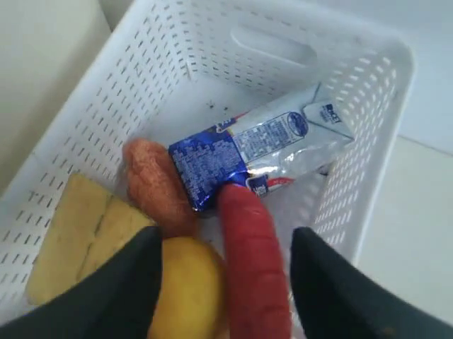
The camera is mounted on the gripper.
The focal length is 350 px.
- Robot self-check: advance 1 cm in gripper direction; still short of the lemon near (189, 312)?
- yes
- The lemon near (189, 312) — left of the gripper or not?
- yes
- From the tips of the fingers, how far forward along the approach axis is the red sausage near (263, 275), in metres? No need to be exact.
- ~0.02 m
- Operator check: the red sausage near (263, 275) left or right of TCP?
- right
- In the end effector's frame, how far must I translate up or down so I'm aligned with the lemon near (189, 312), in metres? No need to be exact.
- 0.05 m down
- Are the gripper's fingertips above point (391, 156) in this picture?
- no
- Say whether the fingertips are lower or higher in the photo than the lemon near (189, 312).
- higher
